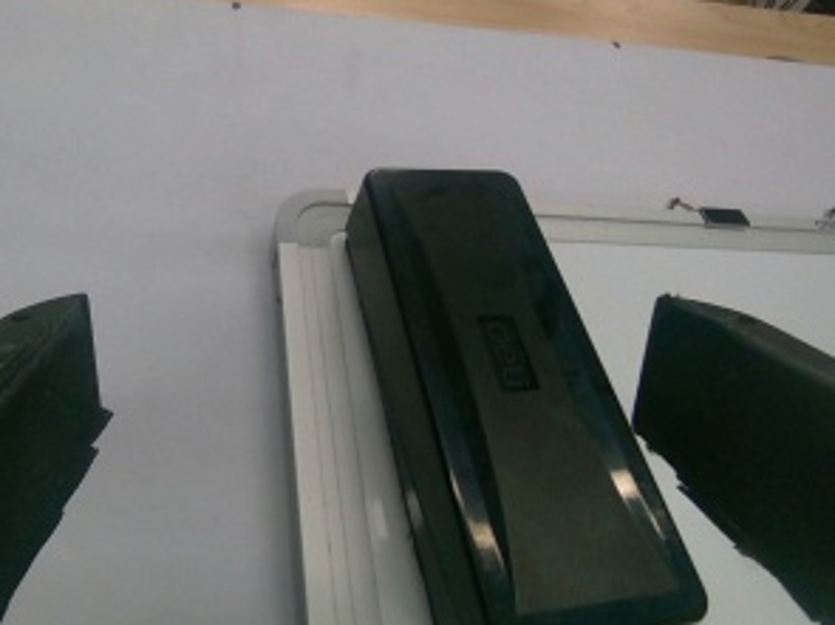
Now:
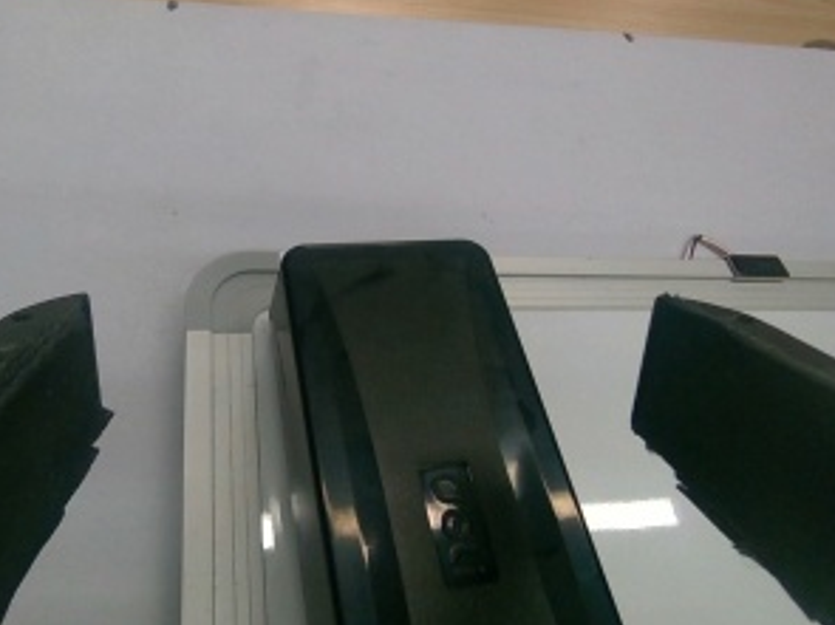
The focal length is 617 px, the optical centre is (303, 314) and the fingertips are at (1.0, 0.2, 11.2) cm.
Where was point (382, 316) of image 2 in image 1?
[443, 218]
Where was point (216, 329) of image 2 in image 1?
[302, 243]
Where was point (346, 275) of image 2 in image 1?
[414, 188]
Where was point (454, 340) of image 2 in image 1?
[497, 237]
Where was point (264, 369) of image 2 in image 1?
[343, 285]
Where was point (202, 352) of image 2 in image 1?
[293, 263]
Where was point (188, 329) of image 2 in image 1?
[279, 242]
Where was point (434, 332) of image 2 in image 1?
[482, 231]
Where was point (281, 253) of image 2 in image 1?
[361, 174]
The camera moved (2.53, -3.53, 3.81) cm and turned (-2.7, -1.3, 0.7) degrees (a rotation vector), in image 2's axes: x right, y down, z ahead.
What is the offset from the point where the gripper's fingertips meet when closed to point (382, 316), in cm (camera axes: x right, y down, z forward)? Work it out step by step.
Match in image 1: (443, 218)
Lens distortion: small
Corrected for the turn = (443, 218) rotated by (2.7, 1.3, -0.7) degrees = (458, 186)
Disparity in y = 186 - 316 = -130 px
Pixels from centre = 186 - 314 = -128 px
Depth = (focal length · move down - pixels from centre · move ahead) / disparity = (617 · (-3.53) - (-128) · 3.81) / (-130) = (-2178.01 - (-487.68)) / (-130) = -1690.33 / (-130) = 13.0 cm
Right of the camera = (x - centre x) · depth / focal length = (382 - 303) · 13.0 / 617 = 1.7 cm
Down from the camera = (y - centre y) · depth / focal length = (316 - 314) · 13.0 / 617 = 0.0 cm
From the fingertips = (right, down, depth) - fingertips = (1.7, 0.0, 13.0) - (1.0, 0.2, 11.2) = (0.7, -0.2, 1.8) cm
If I closed now, would that point be between the fingertips? no
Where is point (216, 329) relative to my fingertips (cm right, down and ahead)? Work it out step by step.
Match in image 1: (302, 243)
Lens distortion: small
Corrected for the turn = (302, 243) rotated by (2.7, 1.3, -0.7) degrees = (315, 213)
Disparity in y = 213 - 329 = -116 px
Pixels from centre = 213 - 314 = -101 px
Depth = (focal length · move down - pixels from centre · move ahead) / disparity = (617 · (-3.53) - (-101) · 3.81) / (-116) = (-2178.01 - (-384.81)) / (-116) = -1793.2 / (-116) = 15.5 cm
Right of the camera = (x - centre x) · depth / focal length = (216 - 303) · 15.5 / 617 = -2.2 cm
Down from the camera = (y - centre y) · depth / focal length = (329 - 314) · 15.5 / 617 = 0.4 cm
From the fingertips = (right, down, depth) - fingertips = (-2.2, 0.4, 15.5) - (1.0, 0.2, 11.2) = (-3.2, 0.2, 4.3) cm
If I closed now, would that point be between the fingertips? no
